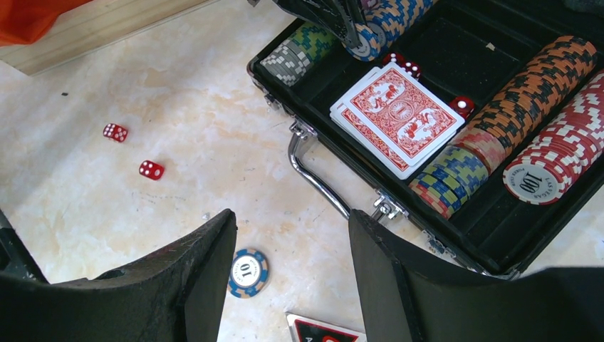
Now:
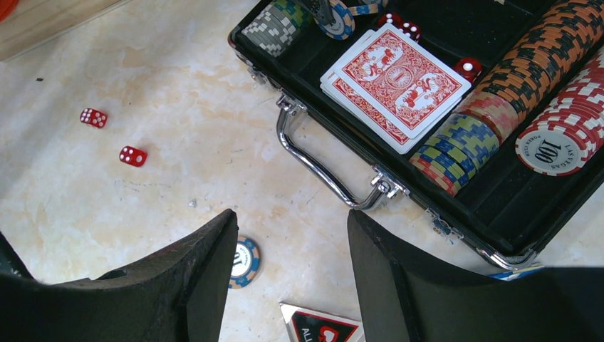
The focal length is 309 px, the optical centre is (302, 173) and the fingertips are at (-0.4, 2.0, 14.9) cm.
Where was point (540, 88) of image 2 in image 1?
[524, 127]
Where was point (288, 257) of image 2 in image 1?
[294, 270]
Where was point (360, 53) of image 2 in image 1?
[366, 87]
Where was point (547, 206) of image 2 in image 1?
[530, 231]
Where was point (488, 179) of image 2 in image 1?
[478, 205]
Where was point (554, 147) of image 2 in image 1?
[536, 179]
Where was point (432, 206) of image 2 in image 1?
[428, 227]
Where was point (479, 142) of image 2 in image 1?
[471, 172]
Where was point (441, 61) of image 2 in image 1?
[438, 98]
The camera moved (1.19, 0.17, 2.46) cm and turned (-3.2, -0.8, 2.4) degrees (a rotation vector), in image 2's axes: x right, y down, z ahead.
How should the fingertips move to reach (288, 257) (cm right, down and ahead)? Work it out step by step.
Same point in image 1: (294, 270)
Lens distortion: small
With the camera's turn undone = (294, 270) rotated by (3.2, 0.8, -2.4) degrees = (302, 251)
Shift in x = 302 - 288 = 14 px
Pixels from centre = 302 - 302 = 0 px
Depth = (focal length * move right - pixels from centre * move ahead) / shift = (309 * 1.19 - 0 * 2.46) / 14 = (367.71 - 0) / 14 = 367.71 / 14 = 26.3 cm
Right of the camera = (x - centre x) * depth / focal length = (288 - 302) * 26.3 / 309 = -1.2 cm
Down from the camera = (y - centre y) * depth / focal length = (257 - 173) * 26.3 / 309 = 7.1 cm
From the fingertips = (right, down, depth) - fingertips = (-1.2, 7.1, 26.3) - (-0.4, 2.0, 14.9) = (-0.8, 5.1, 11.4) cm
Between the fingers? no
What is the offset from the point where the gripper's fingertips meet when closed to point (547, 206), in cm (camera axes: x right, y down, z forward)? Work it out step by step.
Same point in image 1: (530, 231)
Lens distortion: small
With the camera's turn undone = (530, 231) rotated by (3.2, 0.8, -2.4) degrees = (537, 204)
Shift in x = 537 - 547 = -10 px
Pixels from centre = 537 - 302 = 235 px
Depth = (focal length * move right - pixels from centre * move ahead) / shift = (309 * 1.19 - 235 * 2.46) / (-10) = (367.71 - 578.1) / (-10) = -210.39 / (-10) = 21.0 cm
Right of the camera ~ 16.9 cm
Down from the camera ~ 2.3 cm
From the fingertips = (right, down, depth) - fingertips = (16.9, 2.3, 21.0) - (-0.4, 2.0, 14.9) = (17.3, 0.3, 6.1) cm
Between the fingers? no
